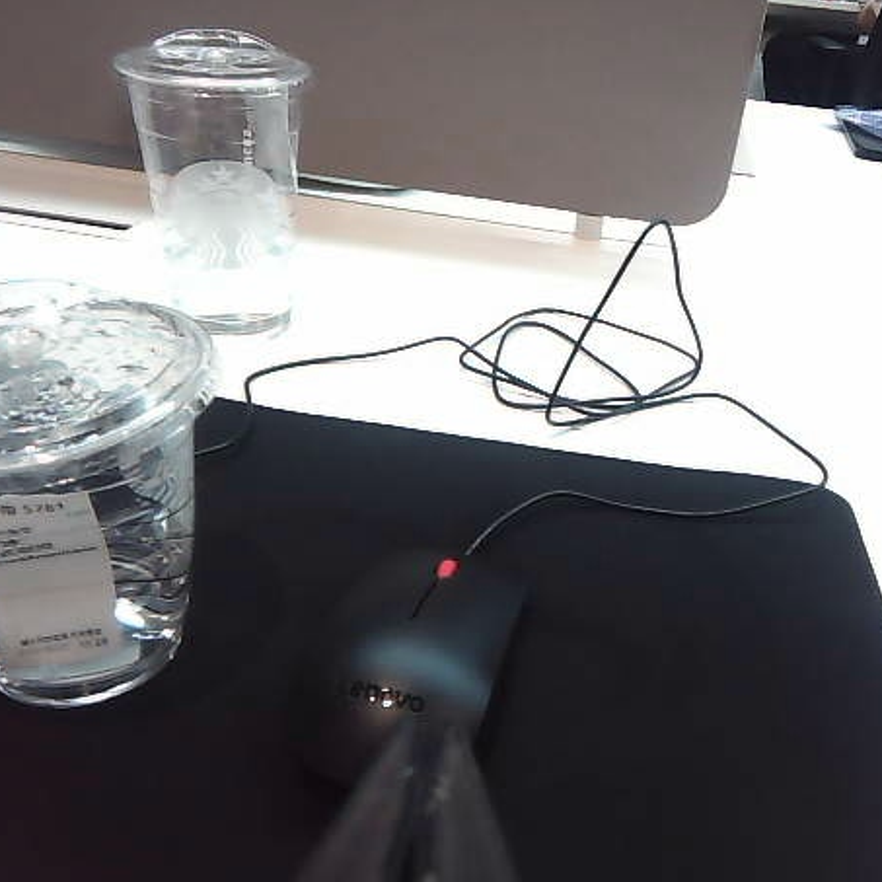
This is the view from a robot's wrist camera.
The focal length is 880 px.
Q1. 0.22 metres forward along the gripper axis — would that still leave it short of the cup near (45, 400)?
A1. no

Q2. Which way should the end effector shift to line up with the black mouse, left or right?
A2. left

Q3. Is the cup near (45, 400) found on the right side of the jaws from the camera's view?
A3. no

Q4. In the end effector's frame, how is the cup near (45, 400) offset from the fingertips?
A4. left 0.114 metres, then down 0.034 metres, then forward 0.131 metres

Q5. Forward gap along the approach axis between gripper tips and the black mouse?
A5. 0.130 metres

